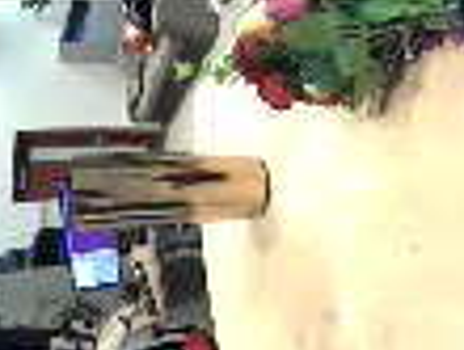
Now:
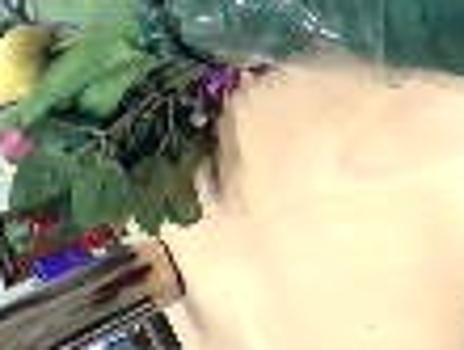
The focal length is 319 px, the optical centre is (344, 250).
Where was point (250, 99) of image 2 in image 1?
[448, 56]
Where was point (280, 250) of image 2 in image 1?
[431, 150]
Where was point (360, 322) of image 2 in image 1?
out of view
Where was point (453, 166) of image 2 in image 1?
out of view
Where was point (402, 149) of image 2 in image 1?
out of view
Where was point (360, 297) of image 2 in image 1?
out of view
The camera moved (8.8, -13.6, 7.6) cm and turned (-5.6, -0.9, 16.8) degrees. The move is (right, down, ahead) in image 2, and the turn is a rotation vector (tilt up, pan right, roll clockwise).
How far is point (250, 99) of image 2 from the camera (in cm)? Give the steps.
In image 1: (448, 56)
Lens distortion: too large to triangulate
Estimated depth: about 15.2 cm
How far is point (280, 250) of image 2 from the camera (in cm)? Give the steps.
In image 1: (431, 150)
Lens distortion: too large to triangulate
Estimated depth: about 18.7 cm
